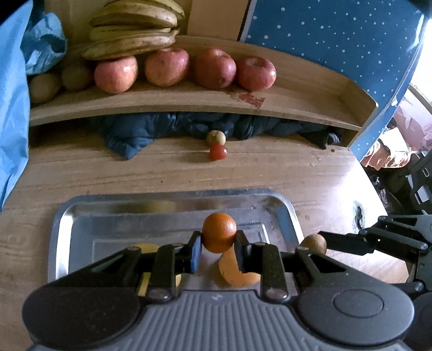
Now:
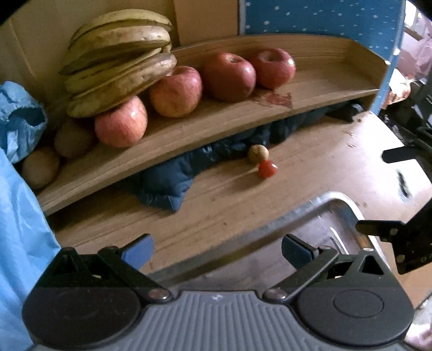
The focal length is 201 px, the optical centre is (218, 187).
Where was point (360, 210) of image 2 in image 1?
[299, 218]
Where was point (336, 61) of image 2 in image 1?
[328, 93]
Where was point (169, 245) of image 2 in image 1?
[109, 183]
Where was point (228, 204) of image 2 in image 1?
[172, 168]
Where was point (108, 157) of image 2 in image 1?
[95, 97]
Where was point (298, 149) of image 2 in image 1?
[256, 149]
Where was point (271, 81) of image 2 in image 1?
[248, 81]
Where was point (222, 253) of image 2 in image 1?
[145, 199]
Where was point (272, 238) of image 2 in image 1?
[196, 206]
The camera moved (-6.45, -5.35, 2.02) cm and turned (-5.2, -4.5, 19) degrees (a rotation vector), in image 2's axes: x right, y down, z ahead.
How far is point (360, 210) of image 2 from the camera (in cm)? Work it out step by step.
Same point in image 1: (299, 218)
Lens distortion: too large to triangulate
Depth ≈ 23.5 cm
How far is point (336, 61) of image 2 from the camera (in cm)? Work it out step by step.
Same point in image 1: (328, 93)
Lens distortion: too large to triangulate
Depth ≈ 32.0 cm
